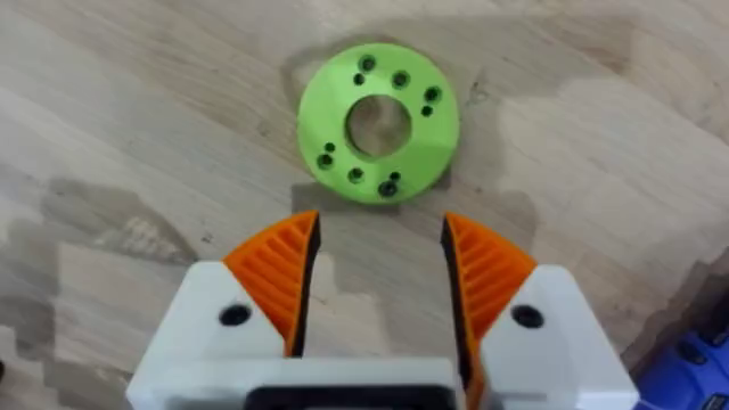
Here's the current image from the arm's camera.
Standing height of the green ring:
2.3 centimetres
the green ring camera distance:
21.9 centimetres
